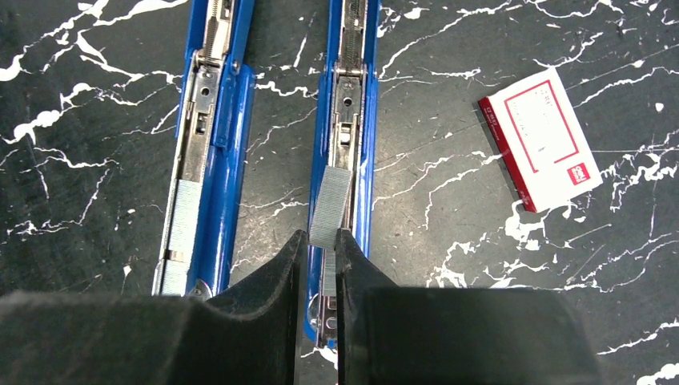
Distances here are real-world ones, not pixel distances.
The straight-line distance between the point at (309, 54) and the point at (648, 160) is 19.9 cm.
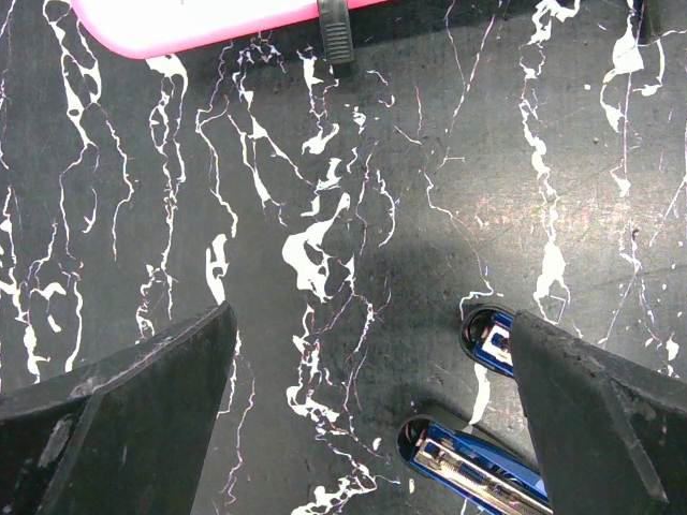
The straight-line distance between the point at (104, 54) and the point at (672, 137) is 30.9 cm.
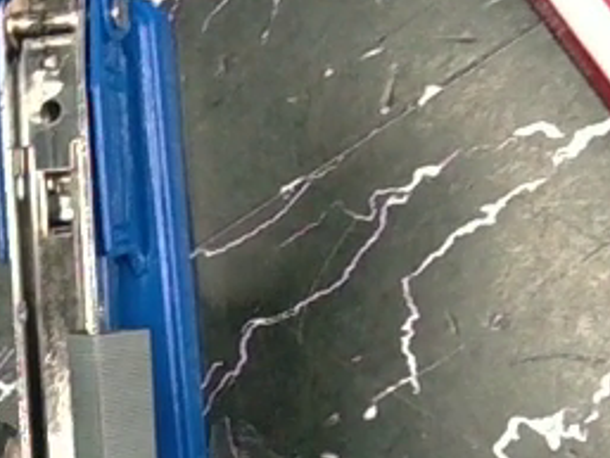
The straight-line distance between the point at (10, 193) and the point at (105, 183) is 1.7 cm.
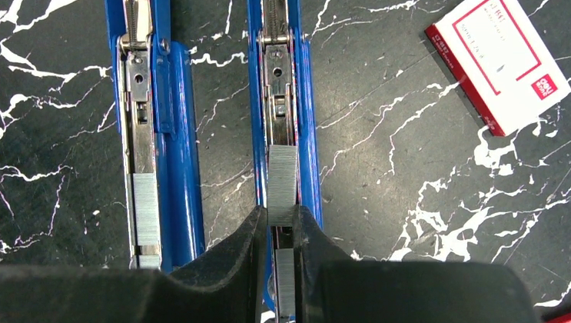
The straight-line distance between the point at (217, 151) and the point at (387, 92) is 9.7 cm.
